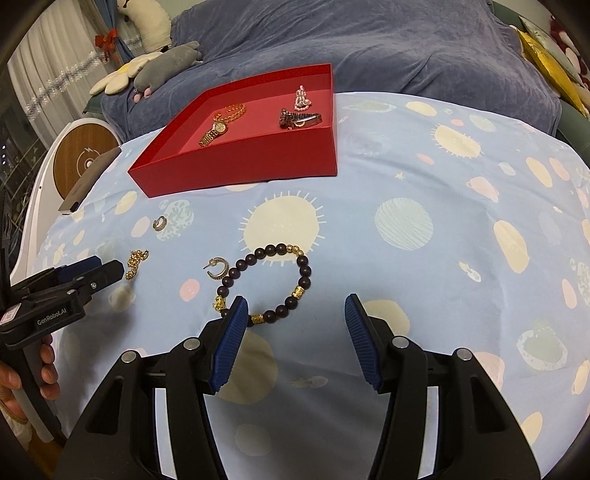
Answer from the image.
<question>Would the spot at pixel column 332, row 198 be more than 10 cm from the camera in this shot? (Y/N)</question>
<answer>Y</answer>
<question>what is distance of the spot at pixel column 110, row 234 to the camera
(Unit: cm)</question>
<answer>Somewhere near 23.1 cm.</answer>
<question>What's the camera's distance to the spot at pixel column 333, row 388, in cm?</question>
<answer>It's about 10.5 cm away.</answer>
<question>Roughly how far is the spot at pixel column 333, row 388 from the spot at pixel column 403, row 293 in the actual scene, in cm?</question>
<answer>7.2 cm</answer>
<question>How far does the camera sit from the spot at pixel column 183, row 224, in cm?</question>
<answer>20.4 cm, roughly.</answer>
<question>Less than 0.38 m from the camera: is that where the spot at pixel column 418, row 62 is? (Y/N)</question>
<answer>N</answer>
